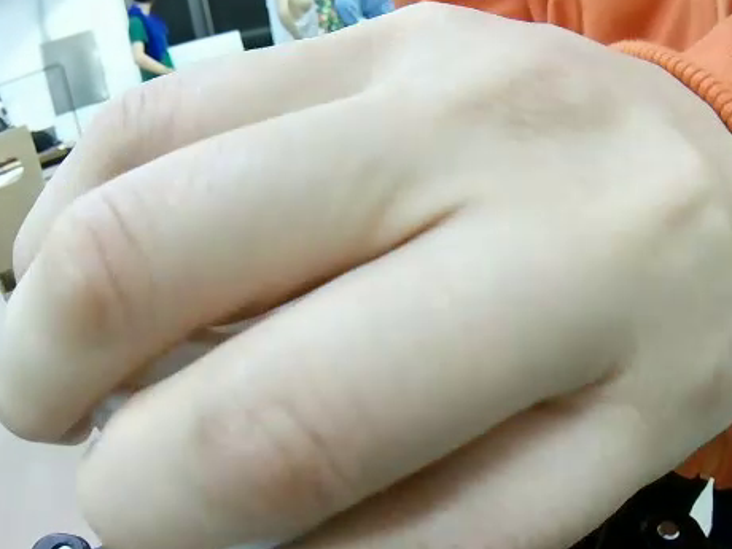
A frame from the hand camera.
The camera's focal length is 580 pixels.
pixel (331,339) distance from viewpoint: 6.1 cm
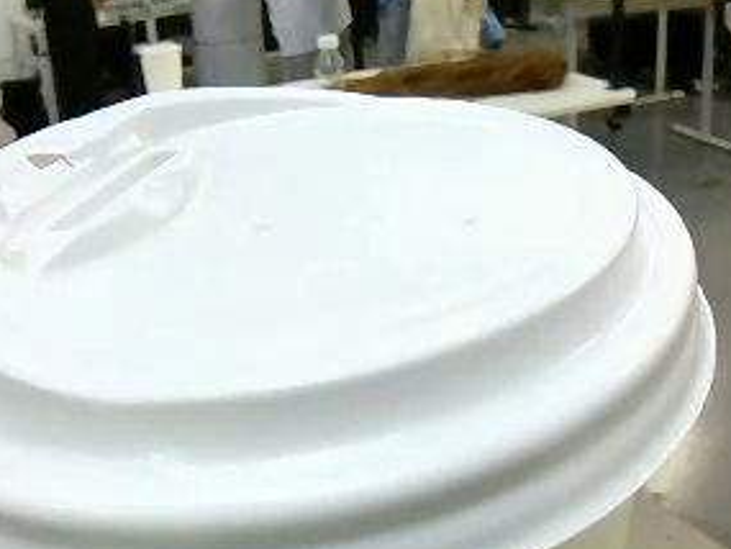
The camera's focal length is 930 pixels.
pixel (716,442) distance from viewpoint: 232.5 cm
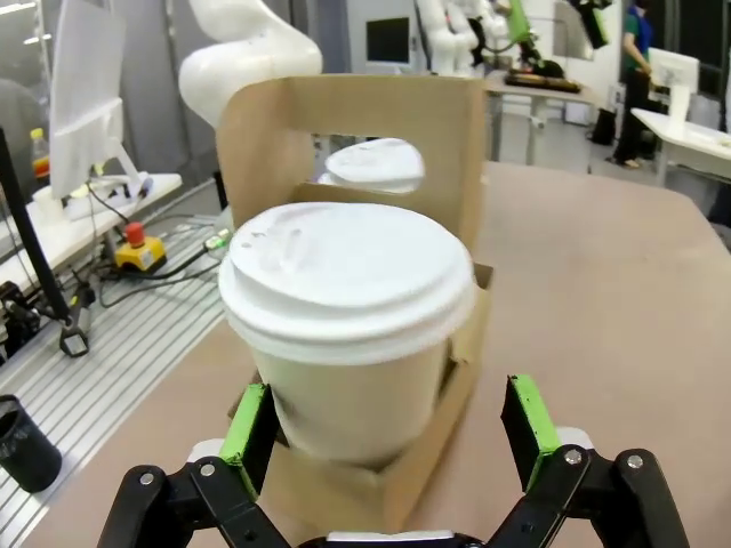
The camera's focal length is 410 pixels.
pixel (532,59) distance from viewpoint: 183.9 cm
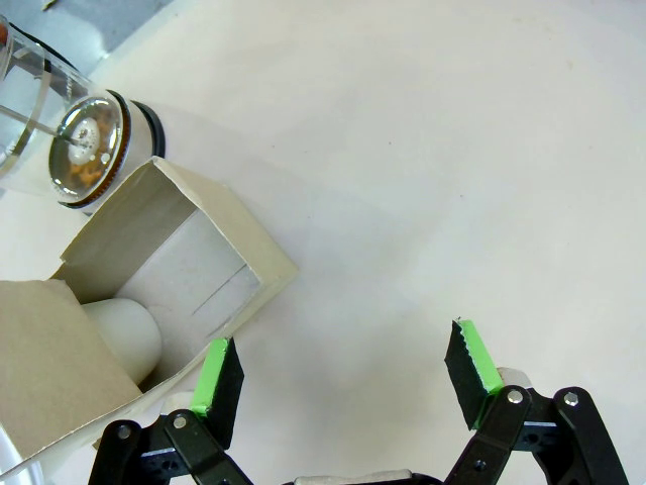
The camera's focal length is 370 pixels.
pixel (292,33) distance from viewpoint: 25.7 cm
